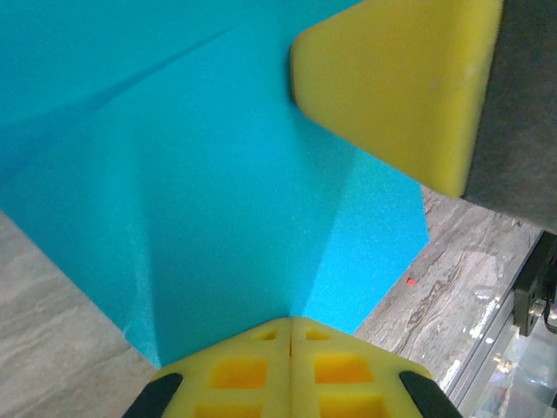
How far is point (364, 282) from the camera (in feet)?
0.364

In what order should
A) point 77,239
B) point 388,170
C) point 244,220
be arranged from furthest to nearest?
1. point 388,170
2. point 244,220
3. point 77,239

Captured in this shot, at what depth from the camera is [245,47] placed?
6.6cm

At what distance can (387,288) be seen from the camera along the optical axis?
0.123 meters

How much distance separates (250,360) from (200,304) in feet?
0.052

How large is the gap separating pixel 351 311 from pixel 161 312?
0.064m

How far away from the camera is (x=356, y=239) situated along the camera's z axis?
10.2cm

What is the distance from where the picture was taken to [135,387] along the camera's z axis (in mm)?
69

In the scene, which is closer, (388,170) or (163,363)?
(163,363)

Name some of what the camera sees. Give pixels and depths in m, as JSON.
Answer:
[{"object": "paper", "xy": [218, 174], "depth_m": 0.068}]

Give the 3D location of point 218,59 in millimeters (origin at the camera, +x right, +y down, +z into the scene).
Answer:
(-12, -28, 63)

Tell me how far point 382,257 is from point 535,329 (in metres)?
0.314

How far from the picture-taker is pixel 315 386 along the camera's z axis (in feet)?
0.195

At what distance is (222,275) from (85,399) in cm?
3.3

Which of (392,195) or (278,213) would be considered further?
(392,195)

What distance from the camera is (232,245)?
7.5cm

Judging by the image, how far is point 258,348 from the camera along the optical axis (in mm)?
74

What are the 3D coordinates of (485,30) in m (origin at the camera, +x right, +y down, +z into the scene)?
(0.026, -0.023, 0.044)
